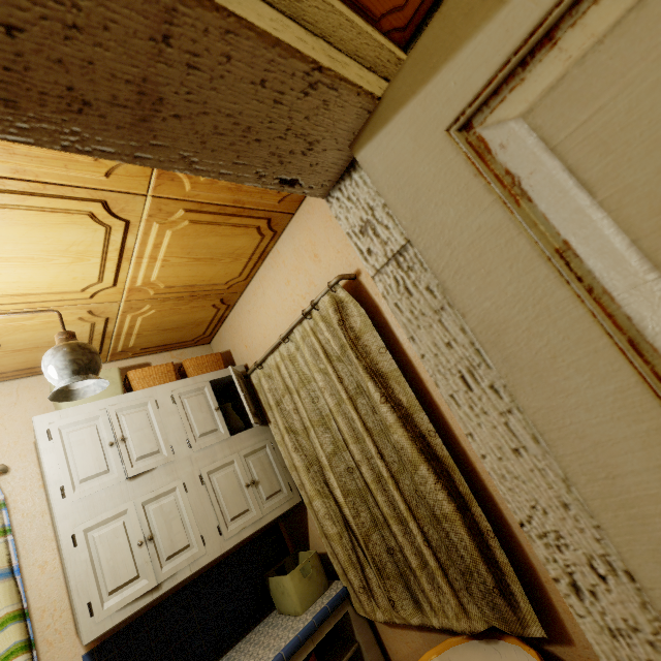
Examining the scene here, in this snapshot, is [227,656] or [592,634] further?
[227,656]

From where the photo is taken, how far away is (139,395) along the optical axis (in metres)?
2.14

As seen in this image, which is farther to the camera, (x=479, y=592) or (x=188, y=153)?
(x=479, y=592)

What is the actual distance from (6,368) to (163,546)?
58.1 inches

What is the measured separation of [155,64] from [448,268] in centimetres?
47

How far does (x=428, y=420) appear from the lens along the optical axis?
150cm

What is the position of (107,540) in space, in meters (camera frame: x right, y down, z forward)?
(-1.14, 1.07, 1.69)

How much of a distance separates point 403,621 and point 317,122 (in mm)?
2275

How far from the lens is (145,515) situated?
71.8 inches

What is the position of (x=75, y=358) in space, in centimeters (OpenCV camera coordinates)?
(-102, 11, 132)

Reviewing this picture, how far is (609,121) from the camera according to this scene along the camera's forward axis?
377 millimetres

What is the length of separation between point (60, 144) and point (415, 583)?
6.92 feet

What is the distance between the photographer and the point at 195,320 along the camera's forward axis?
2637 millimetres

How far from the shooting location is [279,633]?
1.93 metres

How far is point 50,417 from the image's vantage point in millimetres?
1824

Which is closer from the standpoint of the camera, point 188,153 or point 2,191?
point 188,153

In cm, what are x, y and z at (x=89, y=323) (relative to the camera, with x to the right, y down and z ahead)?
(-150, -4, 205)

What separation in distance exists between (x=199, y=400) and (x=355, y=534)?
133cm

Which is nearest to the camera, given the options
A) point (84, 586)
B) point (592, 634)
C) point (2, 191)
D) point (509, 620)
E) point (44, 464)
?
point (592, 634)

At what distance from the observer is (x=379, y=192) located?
603 mm

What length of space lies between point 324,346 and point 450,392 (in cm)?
130

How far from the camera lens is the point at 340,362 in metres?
1.84

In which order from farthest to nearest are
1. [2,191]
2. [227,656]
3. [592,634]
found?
[227,656] → [2,191] → [592,634]
